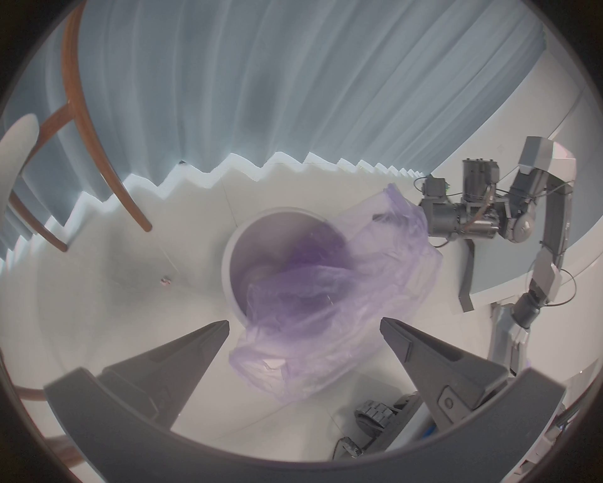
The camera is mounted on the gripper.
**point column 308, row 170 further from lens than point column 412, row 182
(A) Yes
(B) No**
(B) No

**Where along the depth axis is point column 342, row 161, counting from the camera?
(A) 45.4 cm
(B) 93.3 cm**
(B) 93.3 cm

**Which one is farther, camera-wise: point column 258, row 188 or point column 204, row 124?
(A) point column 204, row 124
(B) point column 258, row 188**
(B) point column 258, row 188

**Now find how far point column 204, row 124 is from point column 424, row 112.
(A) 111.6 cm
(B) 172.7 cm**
(A) 111.6 cm

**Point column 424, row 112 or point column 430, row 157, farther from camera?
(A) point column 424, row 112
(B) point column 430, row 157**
(B) point column 430, row 157

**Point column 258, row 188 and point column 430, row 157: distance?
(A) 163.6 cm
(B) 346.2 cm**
(A) 163.6 cm

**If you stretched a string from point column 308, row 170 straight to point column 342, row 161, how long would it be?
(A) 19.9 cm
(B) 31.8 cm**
(B) 31.8 cm

